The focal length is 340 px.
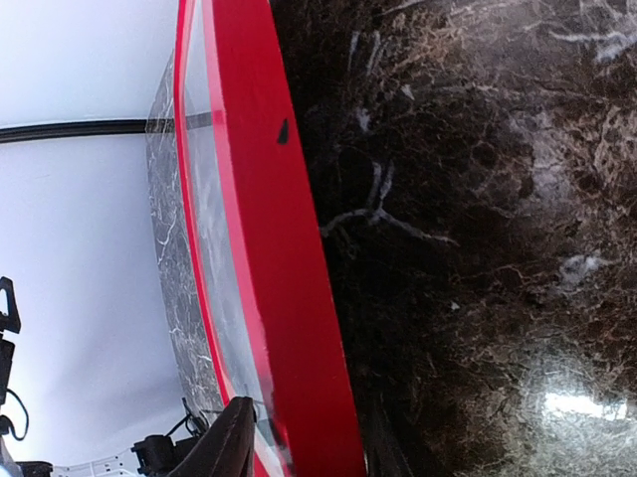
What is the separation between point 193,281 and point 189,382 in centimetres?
29.6

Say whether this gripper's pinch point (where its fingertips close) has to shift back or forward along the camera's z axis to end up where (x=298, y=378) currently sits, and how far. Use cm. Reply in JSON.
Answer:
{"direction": "back", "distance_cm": 1.8}

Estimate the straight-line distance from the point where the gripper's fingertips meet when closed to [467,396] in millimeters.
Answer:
79

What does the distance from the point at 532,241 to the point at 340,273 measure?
0.111 m

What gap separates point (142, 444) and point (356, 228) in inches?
24.44

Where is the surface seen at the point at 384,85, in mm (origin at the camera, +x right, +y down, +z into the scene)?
(36, -73, 149)

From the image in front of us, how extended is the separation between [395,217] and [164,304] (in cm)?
71.6

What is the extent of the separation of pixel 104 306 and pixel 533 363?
83.8 centimetres

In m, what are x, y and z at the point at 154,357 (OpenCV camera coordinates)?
(-0.381, 0.291, 0.747)

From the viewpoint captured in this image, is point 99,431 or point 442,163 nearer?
point 442,163

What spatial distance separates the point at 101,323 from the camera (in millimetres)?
691

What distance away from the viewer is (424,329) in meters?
0.147

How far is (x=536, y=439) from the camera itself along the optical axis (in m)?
0.099

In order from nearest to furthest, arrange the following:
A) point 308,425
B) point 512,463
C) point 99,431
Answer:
point 308,425
point 512,463
point 99,431

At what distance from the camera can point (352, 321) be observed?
0.620ft

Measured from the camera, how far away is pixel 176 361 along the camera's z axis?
0.739m

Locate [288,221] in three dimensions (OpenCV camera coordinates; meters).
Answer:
(-0.005, -0.004, 0.081)

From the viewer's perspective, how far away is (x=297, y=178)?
0.083 m

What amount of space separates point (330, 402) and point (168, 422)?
0.860 meters

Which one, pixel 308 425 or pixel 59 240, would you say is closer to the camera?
pixel 308 425

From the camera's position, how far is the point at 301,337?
0.254ft

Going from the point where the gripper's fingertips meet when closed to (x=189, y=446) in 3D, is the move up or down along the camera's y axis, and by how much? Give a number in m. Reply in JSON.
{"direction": "down", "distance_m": 0.354}

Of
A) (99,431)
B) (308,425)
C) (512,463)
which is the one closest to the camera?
(308,425)

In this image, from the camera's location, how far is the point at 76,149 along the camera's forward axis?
71.1cm

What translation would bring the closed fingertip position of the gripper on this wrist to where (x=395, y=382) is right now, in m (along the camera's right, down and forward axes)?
(0.045, 0.023, 0.071)

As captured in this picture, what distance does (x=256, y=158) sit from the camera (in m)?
0.081

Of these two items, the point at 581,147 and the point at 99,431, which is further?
the point at 99,431
